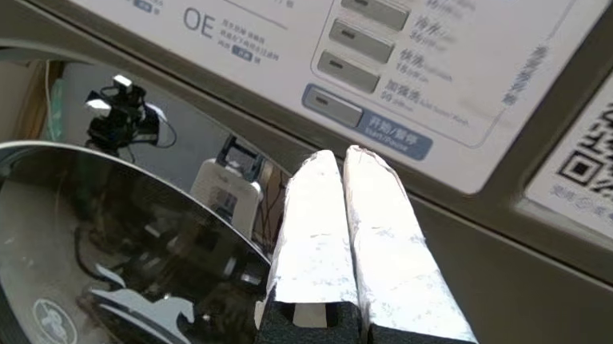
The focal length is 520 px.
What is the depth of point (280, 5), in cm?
22.8
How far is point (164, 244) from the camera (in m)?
0.356
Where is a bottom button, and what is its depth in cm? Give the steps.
Pixel: (335, 107)
Opposite edges: (305, 94), (359, 119)
Size in pixels = sqrt((359 - 305)**2 + (119 - 94)**2) = 60 px
Physical size ~ 2.8 cm
Distance from the camera = focal length * physical size / size in pixels = 520 * 2.8 / 60 = 24.3 cm
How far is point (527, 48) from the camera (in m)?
0.204
